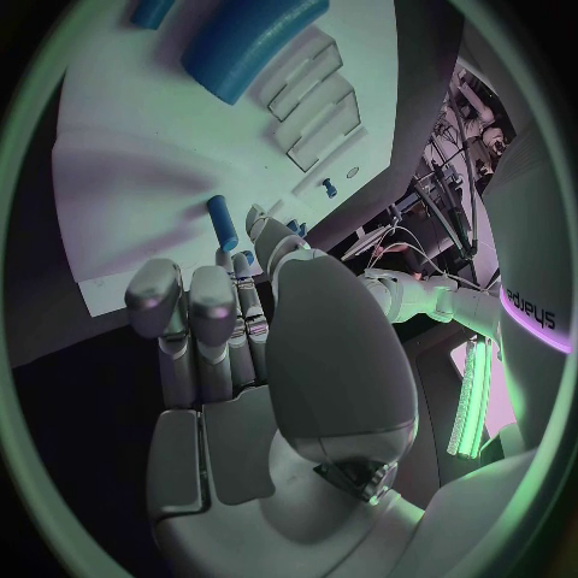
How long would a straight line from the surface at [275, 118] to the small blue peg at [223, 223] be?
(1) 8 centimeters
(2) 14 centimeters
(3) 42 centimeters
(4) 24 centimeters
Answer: (1)
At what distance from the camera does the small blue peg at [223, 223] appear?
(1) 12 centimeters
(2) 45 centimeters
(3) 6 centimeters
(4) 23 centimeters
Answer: (1)
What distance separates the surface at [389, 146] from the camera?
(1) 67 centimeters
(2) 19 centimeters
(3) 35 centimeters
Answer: (2)
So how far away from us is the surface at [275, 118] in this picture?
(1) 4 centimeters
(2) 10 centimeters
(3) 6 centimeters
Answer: (2)
